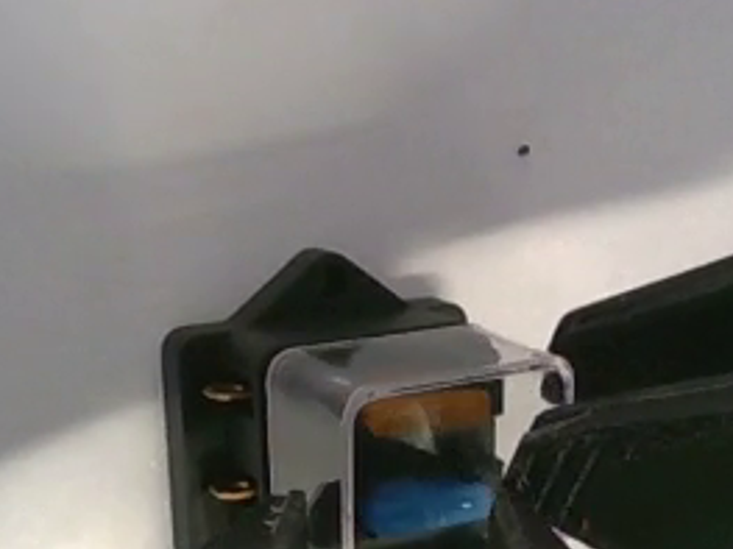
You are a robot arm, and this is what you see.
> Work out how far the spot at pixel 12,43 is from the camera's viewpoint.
The estimated depth of the spot at pixel 12,43 from the camera is 6.0 inches.
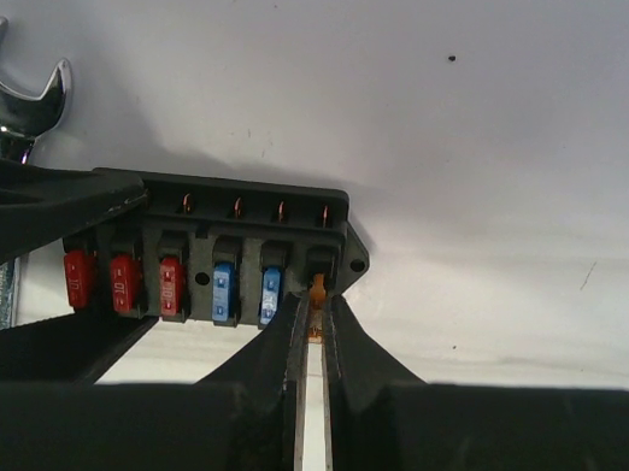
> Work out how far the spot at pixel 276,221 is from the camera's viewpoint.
The estimated depth of the spot at pixel 276,221 from the camera is 6.3 inches.
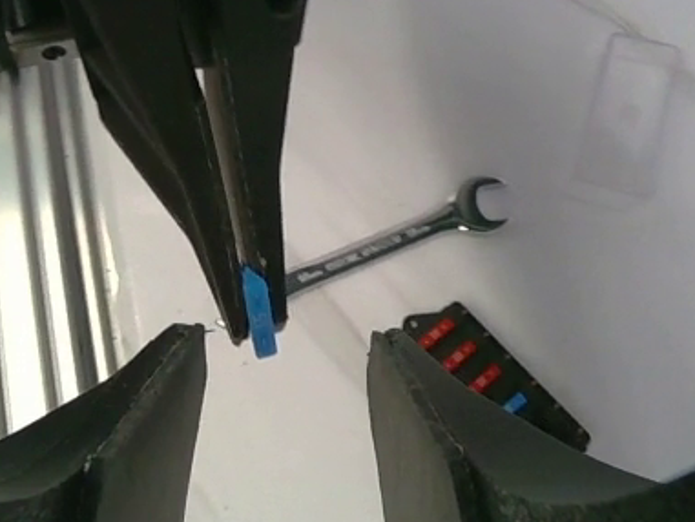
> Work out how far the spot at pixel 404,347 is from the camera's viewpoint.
The estimated depth of the spot at pixel 404,347 from the camera is 5.0 inches.
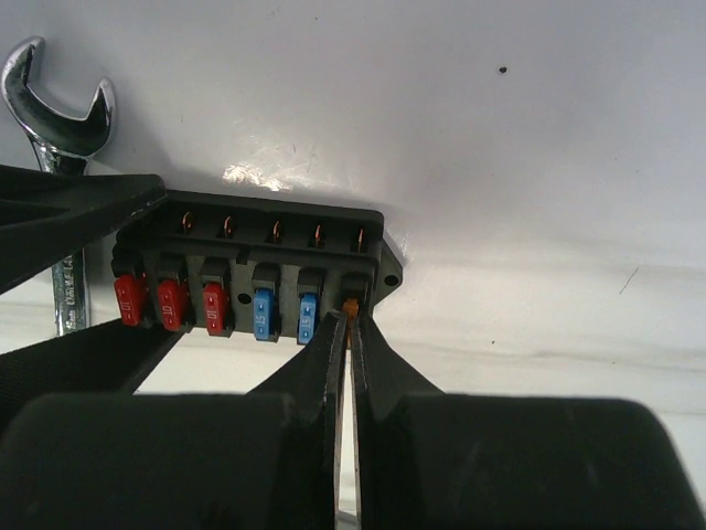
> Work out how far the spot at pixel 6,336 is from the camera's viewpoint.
The estimated depth of the spot at pixel 6,336 from the camera is 8.7 inches.
